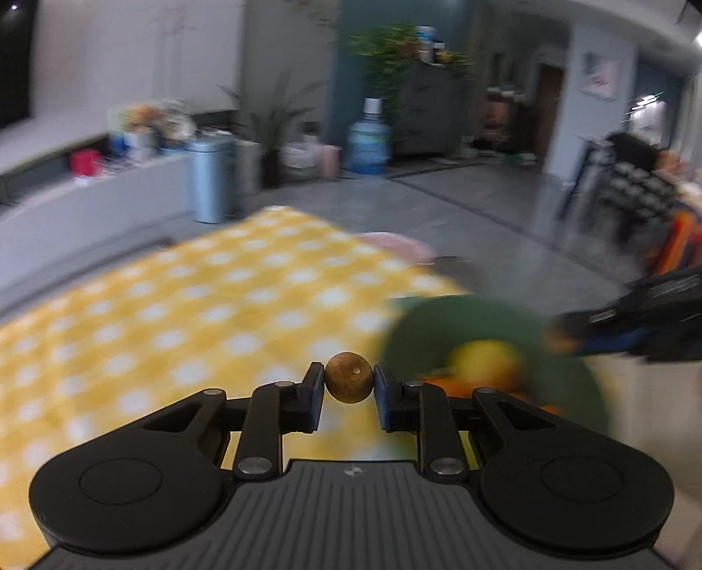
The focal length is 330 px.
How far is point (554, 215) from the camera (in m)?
2.24
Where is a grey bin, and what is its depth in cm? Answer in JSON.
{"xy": [213, 165], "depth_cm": 128.1}
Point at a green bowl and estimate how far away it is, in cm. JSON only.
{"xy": [437, 325], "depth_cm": 28.6}
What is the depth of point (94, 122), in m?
1.06
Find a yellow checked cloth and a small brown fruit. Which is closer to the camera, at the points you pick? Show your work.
Yellow checked cloth: pixel (235, 309), depth ≈ 35.3 cm
Small brown fruit: pixel (347, 372), depth ≈ 13.0 cm
Compare the depths: 13.0 < 35.3
Answer: small brown fruit
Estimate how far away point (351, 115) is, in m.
2.27
